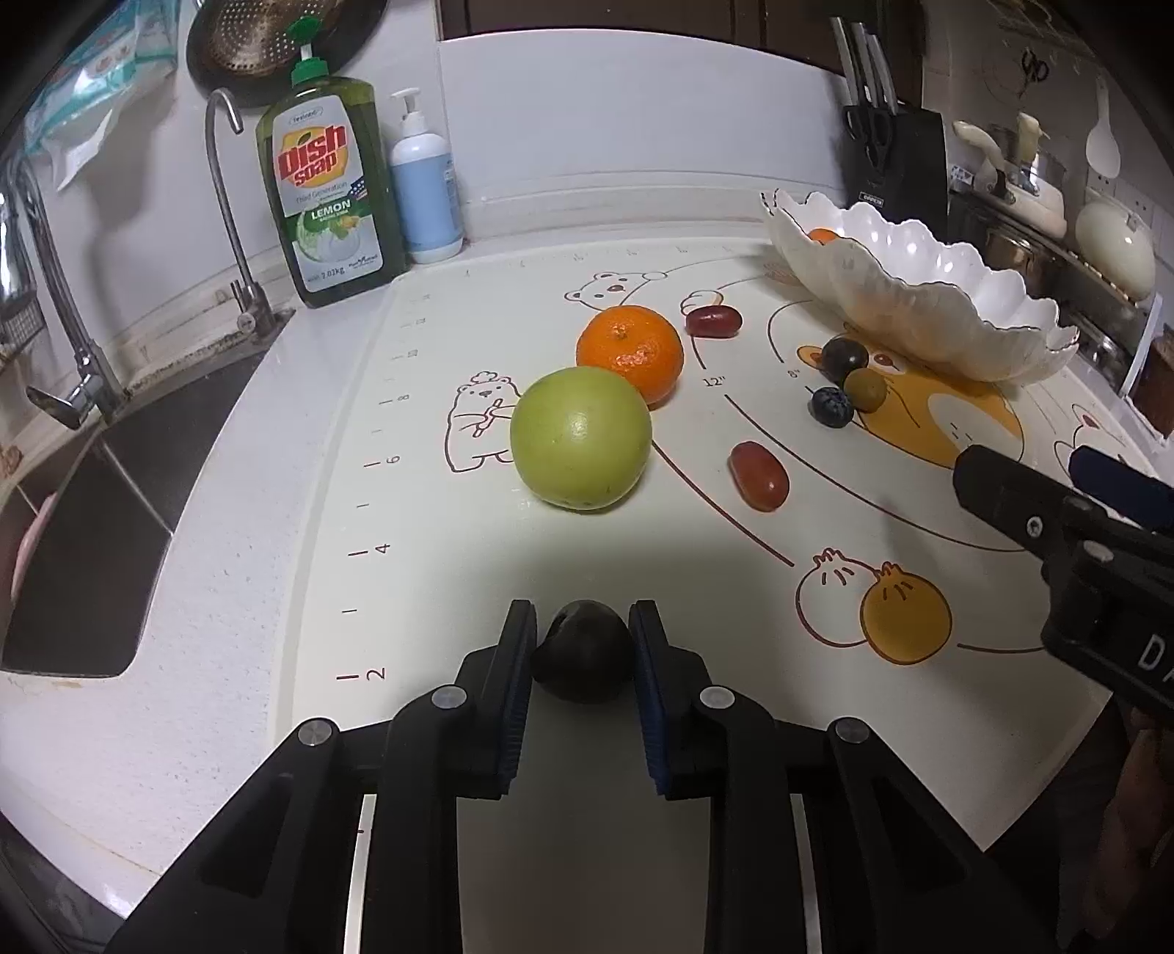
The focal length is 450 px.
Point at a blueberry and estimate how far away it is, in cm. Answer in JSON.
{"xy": [830, 406], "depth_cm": 18.5}
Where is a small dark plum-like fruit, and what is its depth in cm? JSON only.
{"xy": [584, 652], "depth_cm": 10.1}
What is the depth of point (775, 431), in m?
0.191
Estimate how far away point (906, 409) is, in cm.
20.2
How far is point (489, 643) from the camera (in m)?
0.132
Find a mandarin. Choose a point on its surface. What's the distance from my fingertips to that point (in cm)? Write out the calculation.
Where the fingertips would meet: at (581, 616), depth ≈ 13.1 cm
Mandarin: at (629, 352), depth ≈ 17.9 cm
Ahead = object depth − fingertip depth = 17.9 − 13.1 = 4.8 cm
Right of the fingertips ≈ 2.0 cm
Down from the fingertips ≈ -9.5 cm
Total distance = √(ahead² + right² + down²) = √(4.8² + 2.0² + (-9.5)²) = 10.8 cm
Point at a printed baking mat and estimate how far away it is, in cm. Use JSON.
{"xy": [734, 585], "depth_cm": 14.1}
